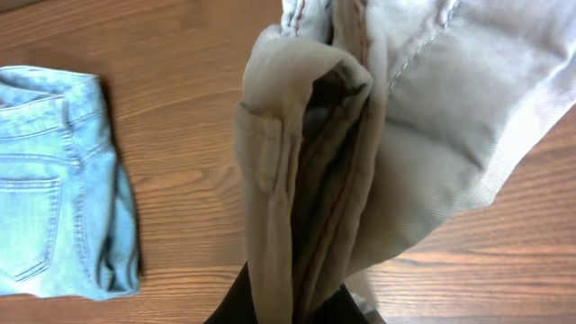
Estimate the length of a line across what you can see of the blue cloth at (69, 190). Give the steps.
Real span ≈ 26.7 cm
Edges: (69, 72), (69, 294)
Span in pixels = 294 - 72 = 222 px
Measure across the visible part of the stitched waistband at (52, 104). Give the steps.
Real span ≈ 7.4 cm
Edges: (52, 69), (52, 130)
Span in pixels = 130 - 69 = 61 px
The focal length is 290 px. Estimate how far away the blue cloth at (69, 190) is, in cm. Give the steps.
Distance = focal length * real span / span in pixels = 290 * 26.7 / 222 = 34.9 cm
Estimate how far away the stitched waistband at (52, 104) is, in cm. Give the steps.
Distance = focal length * real span / span in pixels = 290 * 7.4 / 61 = 35.2 cm
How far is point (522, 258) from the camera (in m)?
0.299
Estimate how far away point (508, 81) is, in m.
0.181
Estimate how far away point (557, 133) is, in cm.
28.6
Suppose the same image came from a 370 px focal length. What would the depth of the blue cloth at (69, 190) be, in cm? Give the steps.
Distance = focal length * real span / span in pixels = 370 * 26.7 / 222 = 44.5 cm
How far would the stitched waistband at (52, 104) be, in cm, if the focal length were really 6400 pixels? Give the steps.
Distance = focal length * real span / span in pixels = 6400 * 7.4 / 61 = 776.4 cm
